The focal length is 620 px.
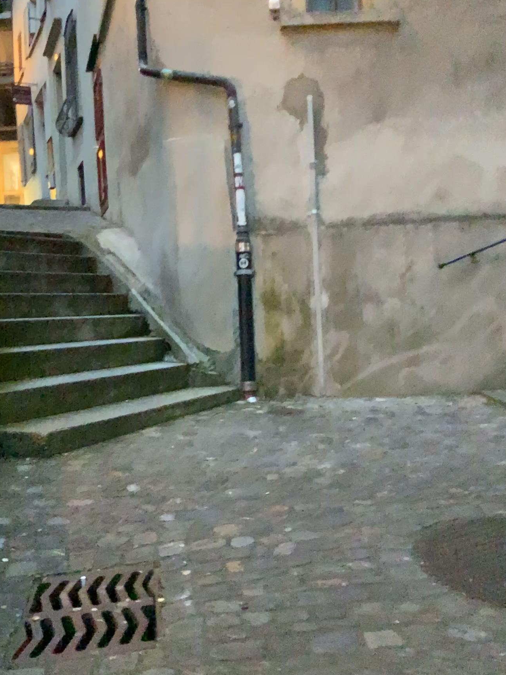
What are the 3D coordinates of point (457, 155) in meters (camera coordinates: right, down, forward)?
(1.57, -1.40, 4.72)

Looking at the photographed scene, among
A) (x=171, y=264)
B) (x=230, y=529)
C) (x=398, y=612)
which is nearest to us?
(x=398, y=612)

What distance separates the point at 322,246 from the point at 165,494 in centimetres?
261

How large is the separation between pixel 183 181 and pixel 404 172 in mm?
1712

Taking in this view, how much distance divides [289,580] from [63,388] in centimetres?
227

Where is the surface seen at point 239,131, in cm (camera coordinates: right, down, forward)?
(-10, -159, 477)

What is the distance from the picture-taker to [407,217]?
4.69m

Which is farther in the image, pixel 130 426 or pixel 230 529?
pixel 130 426

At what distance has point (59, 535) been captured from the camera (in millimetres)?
2252

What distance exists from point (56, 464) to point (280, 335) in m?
2.13

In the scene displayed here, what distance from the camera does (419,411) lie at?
3.86 m

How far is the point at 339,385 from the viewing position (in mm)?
4607

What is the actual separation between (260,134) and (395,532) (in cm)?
349

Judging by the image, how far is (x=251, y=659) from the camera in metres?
1.46

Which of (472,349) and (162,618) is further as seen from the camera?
(472,349)

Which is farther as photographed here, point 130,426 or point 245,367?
point 245,367

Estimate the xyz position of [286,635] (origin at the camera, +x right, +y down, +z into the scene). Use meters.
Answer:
(0.08, 0.73, 1.54)

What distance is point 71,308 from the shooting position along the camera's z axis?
465 cm

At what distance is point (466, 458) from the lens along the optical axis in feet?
9.54

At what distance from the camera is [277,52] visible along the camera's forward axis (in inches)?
188

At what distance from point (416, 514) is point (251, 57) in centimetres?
383

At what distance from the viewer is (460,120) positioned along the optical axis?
4.73 meters

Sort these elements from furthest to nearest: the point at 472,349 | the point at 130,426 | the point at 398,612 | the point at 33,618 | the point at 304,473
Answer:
the point at 472,349
the point at 130,426
the point at 304,473
the point at 33,618
the point at 398,612
